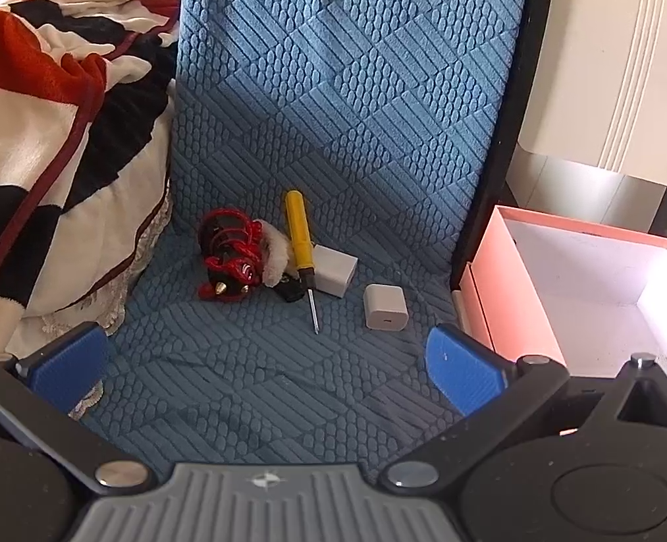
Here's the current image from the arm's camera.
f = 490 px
* **the white panel at (625,23) depth from viewpoint:** 43 cm
* **direct distance the yellow-handled screwdriver at (297,239)–the blue textured seat cover at (270,379):** 16 cm
* **less depth (point (8,373) vs the blue textured seat cover at (270,379)):** point (8,373)
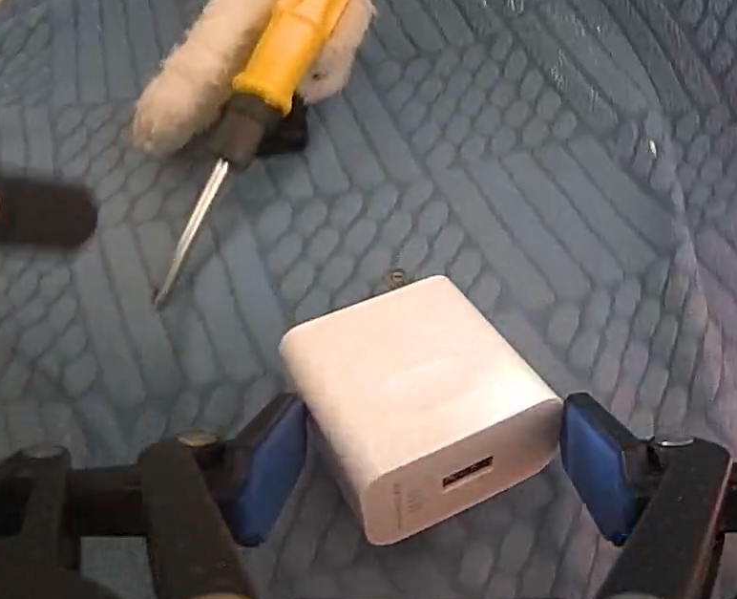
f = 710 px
* **the screwdriver at (304,21) depth from viewpoint:** 20 cm
* **direct distance the white USB charger block at (418,401)–the screwdriver at (304,21):** 13 cm
* **less depth (the white USB charger block at (418,401) vs point (481,216)):** the white USB charger block at (418,401)
